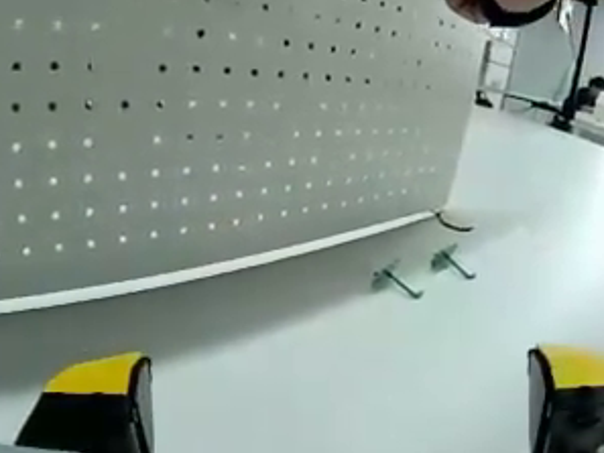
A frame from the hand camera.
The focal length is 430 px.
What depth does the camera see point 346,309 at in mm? 370
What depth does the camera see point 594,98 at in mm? 3377
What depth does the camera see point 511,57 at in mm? 4064
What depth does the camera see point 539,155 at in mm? 1112
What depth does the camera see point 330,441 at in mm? 243
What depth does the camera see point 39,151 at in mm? 244
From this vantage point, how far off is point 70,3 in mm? 211
